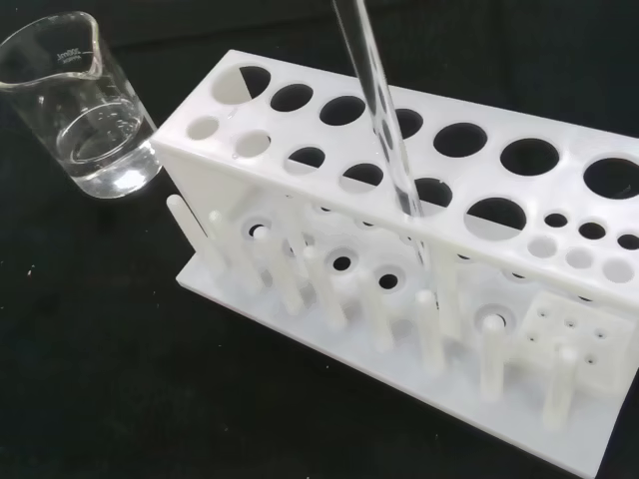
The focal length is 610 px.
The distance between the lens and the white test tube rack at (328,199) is 9.8 inches.
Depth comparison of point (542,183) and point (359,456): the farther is point (359,456).
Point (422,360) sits 11.3 inches from the camera.
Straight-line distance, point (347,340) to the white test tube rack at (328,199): 3.4 inches.
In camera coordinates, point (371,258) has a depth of 12.9 inches.
